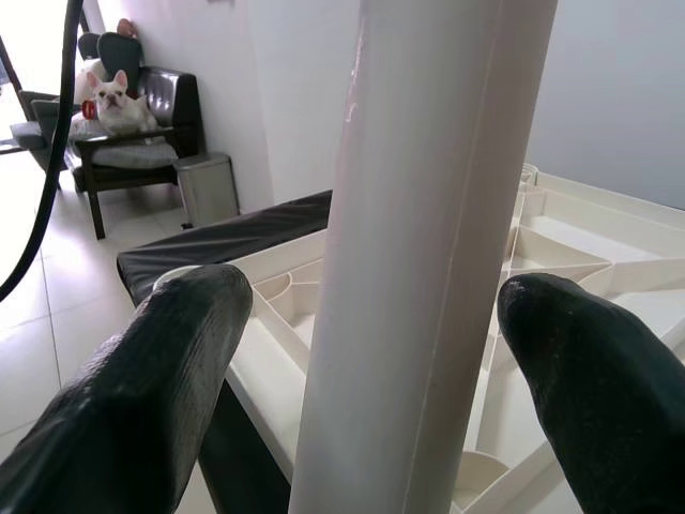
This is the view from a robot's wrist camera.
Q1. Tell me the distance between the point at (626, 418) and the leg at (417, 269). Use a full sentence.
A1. From the point at (626, 418) to the leg at (417, 269) it is 3.9 centimeters.

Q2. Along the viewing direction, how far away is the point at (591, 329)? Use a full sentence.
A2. The distance between the lens and the point at (591, 329) is 7.0 centimeters.

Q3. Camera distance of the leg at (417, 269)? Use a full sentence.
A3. The estimated depth of the leg at (417, 269) from the camera is 8.1 centimeters.

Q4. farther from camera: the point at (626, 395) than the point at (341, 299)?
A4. no

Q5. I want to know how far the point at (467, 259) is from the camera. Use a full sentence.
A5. Judging by eye, the point at (467, 259) is 8.2 centimeters from the camera.

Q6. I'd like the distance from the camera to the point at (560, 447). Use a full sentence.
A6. The point at (560, 447) appears at a camera distance of 7.8 centimeters.

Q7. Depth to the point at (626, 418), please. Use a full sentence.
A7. The camera is separated from the point at (626, 418) by 6.2 centimeters.

